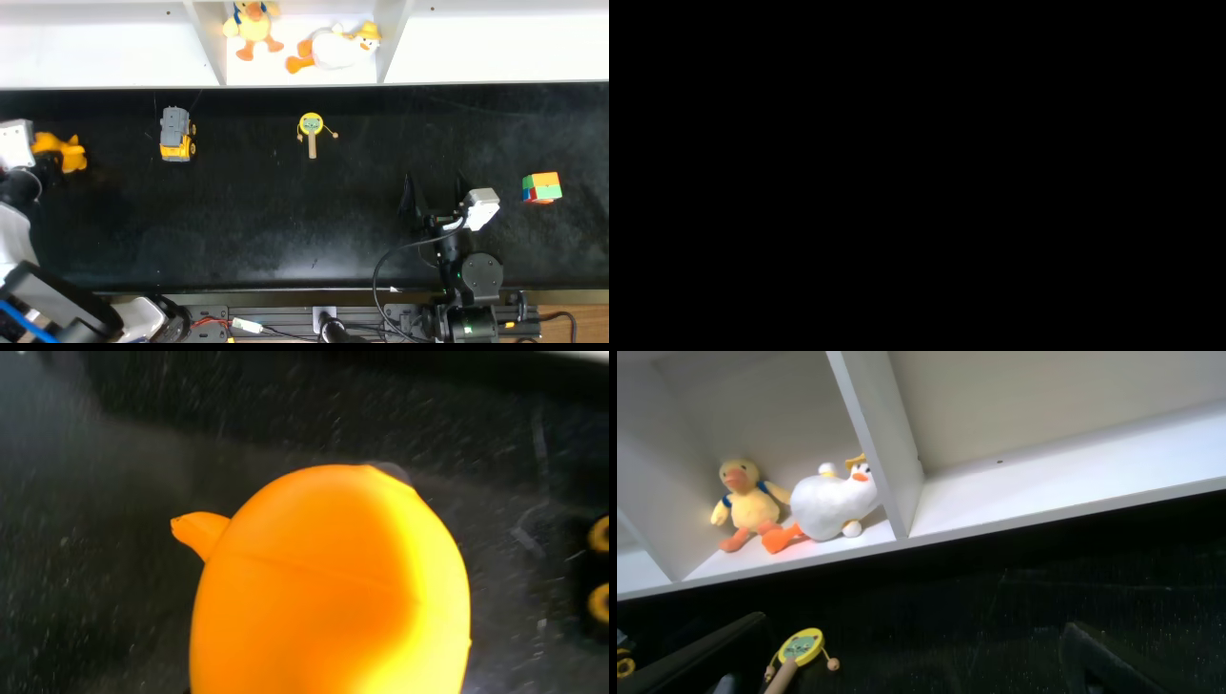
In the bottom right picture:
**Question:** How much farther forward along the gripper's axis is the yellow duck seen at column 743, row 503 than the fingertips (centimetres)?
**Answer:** About 32.8 centimetres, forward only.

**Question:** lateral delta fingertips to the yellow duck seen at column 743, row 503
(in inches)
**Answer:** It's 10.2 inches to the left.

